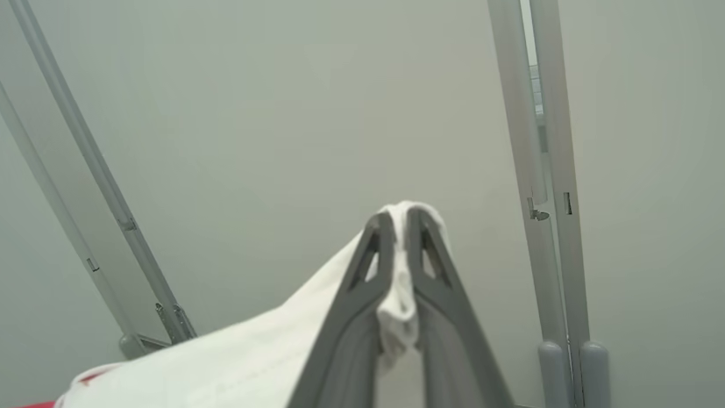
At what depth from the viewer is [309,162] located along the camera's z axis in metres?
0.580

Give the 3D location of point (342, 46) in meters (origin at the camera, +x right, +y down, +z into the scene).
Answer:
(-0.023, -0.181, 0.494)

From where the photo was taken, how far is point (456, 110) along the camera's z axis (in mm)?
463

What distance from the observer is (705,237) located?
0.401 metres

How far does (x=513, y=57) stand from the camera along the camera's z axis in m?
0.412

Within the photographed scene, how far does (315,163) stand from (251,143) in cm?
10.6

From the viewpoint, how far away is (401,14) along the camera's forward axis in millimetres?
449

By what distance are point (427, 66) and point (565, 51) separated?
138 millimetres

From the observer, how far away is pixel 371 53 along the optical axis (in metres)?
0.481

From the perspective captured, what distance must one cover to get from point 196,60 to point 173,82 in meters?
0.062

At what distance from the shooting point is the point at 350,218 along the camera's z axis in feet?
1.934

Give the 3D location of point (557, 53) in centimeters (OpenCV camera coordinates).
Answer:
(18.5, -14.1, 39.5)

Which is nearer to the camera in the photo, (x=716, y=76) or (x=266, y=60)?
(x=716, y=76)

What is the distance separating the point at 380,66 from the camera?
0.482 meters

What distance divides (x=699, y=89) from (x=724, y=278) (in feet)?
0.635

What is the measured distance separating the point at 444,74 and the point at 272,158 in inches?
10.74

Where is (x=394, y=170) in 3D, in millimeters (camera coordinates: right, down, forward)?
(39, -40, 526)

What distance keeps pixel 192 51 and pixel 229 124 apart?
10.9 cm

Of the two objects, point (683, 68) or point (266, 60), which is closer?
point (683, 68)

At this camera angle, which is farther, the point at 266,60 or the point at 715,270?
the point at 266,60

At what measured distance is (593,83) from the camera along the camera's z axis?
0.393 meters
